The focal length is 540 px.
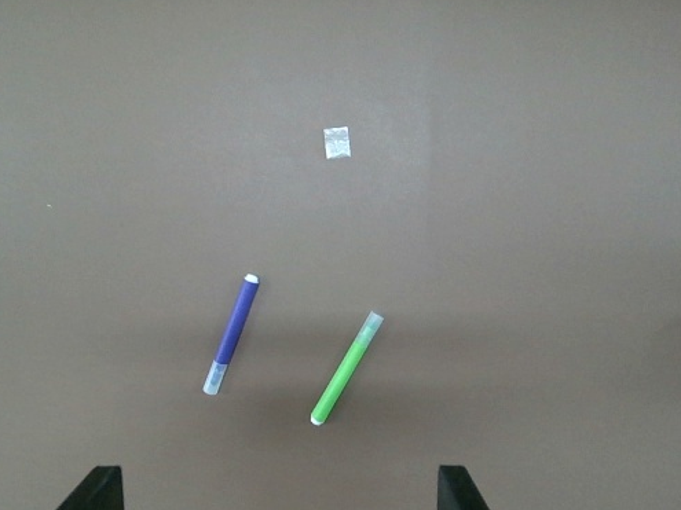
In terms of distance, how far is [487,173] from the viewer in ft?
1.757

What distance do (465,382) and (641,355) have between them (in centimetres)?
18.0

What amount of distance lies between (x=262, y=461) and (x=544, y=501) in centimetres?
30.1

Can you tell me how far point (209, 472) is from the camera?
0.553 m

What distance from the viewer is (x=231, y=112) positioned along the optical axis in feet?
1.732

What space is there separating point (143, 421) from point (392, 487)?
0.897 ft

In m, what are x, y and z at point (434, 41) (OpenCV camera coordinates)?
(0.090, -0.205, 0.526)

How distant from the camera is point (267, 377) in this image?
54.7 centimetres

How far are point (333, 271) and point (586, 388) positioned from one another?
28.7cm

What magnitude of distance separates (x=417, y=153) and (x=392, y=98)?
0.192 ft

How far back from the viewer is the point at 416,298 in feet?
1.782

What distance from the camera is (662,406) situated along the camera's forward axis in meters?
0.554

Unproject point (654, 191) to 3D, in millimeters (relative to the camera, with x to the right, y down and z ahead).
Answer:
(308, -62, 539)

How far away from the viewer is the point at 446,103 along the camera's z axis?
1.740ft

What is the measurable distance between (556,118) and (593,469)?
36.2cm

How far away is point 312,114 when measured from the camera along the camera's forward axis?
529 millimetres

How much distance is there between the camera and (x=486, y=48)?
52.7 cm

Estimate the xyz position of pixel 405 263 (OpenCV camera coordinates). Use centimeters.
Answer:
(6.4, 0.9, 54.1)
